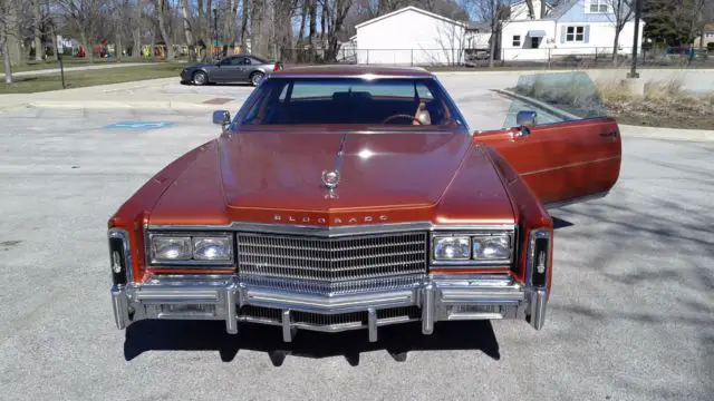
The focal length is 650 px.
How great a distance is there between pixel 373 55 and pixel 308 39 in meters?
6.83

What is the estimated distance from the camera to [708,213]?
6.76m

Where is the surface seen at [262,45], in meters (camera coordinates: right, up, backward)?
(-5.61, 9.27, -38.75)

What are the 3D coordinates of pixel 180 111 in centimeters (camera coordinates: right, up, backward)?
(-488, 245, -1797)

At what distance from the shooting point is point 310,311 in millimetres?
3152

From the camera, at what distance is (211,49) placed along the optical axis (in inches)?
2026

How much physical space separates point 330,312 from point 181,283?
789mm

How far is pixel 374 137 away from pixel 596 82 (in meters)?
15.8

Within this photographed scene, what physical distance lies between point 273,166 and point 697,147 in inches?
402

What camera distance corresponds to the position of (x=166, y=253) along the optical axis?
332cm

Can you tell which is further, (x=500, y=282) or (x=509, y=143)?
(x=509, y=143)

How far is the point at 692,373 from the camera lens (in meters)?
3.50

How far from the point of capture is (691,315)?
4.25 metres

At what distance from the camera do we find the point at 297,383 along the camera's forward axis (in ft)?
11.3

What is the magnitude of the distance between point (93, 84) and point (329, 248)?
25.4 metres

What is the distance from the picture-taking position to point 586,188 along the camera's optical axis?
5.50 metres

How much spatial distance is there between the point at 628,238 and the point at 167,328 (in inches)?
163

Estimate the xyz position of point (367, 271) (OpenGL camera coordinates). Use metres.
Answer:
(0.05, -0.35, -3.23)

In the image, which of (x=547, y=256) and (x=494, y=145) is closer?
(x=547, y=256)

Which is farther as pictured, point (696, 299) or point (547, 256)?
point (696, 299)

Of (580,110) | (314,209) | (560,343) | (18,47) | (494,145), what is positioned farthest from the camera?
(18,47)

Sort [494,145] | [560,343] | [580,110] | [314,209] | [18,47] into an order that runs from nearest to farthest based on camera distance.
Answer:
[314,209] < [560,343] < [494,145] < [580,110] < [18,47]

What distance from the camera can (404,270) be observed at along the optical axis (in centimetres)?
328
